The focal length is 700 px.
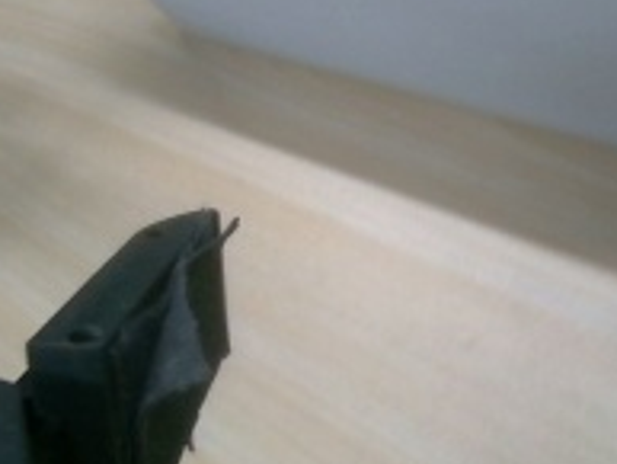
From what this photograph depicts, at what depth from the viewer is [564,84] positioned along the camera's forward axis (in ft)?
0.601

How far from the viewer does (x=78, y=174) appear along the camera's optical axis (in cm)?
29.9

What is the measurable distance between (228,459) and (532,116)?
13.7cm

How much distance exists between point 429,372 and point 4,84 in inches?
10.69

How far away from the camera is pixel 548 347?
0.587 ft

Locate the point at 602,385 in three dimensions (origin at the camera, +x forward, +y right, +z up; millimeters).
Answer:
(168, 74, -39)

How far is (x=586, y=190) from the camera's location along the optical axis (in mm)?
195

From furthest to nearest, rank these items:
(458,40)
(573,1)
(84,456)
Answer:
(458,40), (573,1), (84,456)

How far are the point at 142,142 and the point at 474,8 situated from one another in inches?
6.37

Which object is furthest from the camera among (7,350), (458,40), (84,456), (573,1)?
(7,350)

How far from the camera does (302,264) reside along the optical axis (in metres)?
0.227

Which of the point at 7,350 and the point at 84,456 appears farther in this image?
the point at 7,350

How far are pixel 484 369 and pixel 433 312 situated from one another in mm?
23

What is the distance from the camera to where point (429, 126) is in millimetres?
231

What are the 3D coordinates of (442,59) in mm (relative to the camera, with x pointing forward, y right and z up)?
(208, 41, 53)

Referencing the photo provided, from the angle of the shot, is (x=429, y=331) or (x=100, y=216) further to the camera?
(x=100, y=216)

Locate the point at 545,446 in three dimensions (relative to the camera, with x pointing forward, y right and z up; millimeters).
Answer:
(168, 59, -53)

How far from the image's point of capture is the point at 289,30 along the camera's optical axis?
0.813ft

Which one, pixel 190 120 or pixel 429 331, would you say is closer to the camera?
pixel 429 331

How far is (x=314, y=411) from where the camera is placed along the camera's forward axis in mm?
200

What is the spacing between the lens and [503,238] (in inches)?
7.86

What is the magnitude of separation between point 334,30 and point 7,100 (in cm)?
19.4
